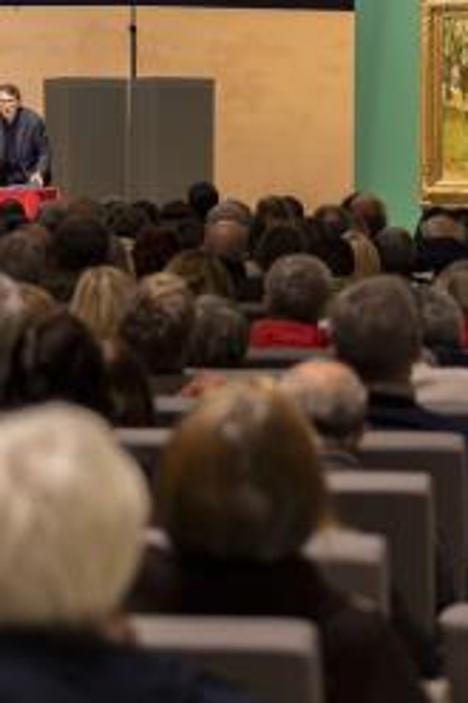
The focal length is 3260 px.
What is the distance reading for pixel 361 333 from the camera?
20.2 ft

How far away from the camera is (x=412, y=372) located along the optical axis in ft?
22.1

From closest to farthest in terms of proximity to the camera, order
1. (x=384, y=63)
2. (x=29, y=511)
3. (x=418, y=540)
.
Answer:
(x=29, y=511) < (x=418, y=540) < (x=384, y=63)

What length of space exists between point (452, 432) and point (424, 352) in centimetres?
124

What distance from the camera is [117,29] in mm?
26352

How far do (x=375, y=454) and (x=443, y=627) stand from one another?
0.45 metres

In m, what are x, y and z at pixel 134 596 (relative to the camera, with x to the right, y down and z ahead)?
(-0.12, 0.29, 3.82)

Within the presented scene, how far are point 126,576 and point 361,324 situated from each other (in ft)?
10.9

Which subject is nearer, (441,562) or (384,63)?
(441,562)

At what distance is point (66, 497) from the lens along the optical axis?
2.77 meters

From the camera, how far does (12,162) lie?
1877 cm

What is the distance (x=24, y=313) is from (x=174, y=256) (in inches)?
107

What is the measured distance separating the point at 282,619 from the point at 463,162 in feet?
46.6

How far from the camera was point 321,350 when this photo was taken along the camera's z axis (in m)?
8.04

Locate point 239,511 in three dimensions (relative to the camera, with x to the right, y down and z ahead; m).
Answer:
(0.01, 0.18, 3.66)

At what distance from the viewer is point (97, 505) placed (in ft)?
9.09

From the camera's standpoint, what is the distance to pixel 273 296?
8.09 metres

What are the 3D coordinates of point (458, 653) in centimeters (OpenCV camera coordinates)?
(37, 50, 538)

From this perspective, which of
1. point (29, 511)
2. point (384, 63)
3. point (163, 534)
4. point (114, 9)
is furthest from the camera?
point (114, 9)

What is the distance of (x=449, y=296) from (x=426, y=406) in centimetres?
155

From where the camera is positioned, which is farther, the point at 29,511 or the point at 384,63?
the point at 384,63

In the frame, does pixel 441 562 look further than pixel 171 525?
Yes

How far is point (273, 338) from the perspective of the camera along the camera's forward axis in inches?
320
